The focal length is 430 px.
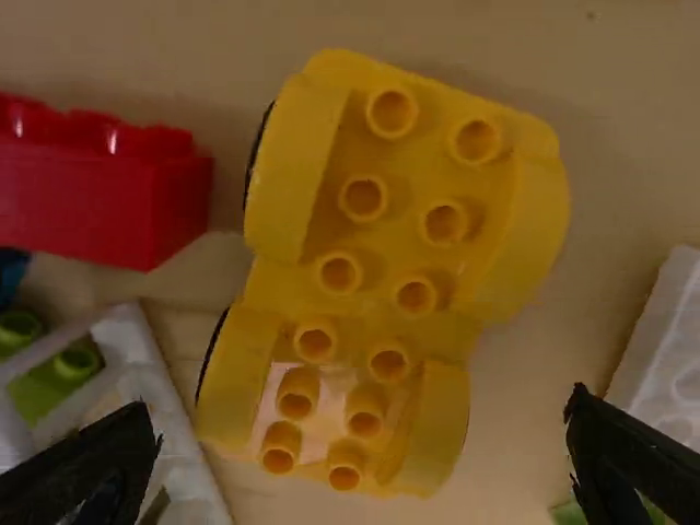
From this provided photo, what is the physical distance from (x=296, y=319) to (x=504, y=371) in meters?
0.07

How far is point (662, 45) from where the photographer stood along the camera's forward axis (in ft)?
0.31

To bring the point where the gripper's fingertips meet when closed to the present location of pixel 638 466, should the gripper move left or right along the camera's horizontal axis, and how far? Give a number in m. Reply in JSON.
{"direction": "right", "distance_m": 0.047}

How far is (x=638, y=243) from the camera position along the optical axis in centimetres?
10.9

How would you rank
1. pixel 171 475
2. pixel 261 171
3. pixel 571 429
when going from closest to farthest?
pixel 261 171
pixel 571 429
pixel 171 475

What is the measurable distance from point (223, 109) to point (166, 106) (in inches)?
0.53

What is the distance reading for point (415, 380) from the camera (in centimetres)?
9.5

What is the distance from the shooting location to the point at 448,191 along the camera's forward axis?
0.272 feet

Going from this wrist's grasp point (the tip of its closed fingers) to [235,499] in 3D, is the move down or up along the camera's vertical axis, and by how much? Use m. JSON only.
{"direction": "down", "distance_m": 0.041}

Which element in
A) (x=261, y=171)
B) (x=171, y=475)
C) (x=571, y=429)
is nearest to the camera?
(x=261, y=171)

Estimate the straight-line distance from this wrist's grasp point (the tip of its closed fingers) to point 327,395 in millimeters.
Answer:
10

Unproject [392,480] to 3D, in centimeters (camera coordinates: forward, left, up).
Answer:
(9.3, -0.7, -4.7)

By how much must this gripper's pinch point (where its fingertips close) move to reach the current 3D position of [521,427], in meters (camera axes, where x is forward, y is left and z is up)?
(0.032, -0.048, -0.014)

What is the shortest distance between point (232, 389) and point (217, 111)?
64 millimetres

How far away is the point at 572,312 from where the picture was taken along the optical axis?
115mm

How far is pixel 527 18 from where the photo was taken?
0.09m

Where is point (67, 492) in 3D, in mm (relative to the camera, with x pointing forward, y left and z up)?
(68, 47, -36)

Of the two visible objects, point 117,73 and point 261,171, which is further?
point 117,73

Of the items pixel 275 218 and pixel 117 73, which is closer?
pixel 275 218

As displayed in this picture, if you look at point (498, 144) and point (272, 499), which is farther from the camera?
point (272, 499)

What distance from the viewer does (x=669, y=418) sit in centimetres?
11.2

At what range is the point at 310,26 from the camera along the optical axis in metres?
0.09

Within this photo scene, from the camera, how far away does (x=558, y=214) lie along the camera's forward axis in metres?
0.08

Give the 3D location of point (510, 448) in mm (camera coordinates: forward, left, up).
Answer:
(130, -46, -56)

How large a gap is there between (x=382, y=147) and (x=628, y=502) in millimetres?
81

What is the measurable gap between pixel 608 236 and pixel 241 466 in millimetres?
125

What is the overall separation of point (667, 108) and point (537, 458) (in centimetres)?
10.3
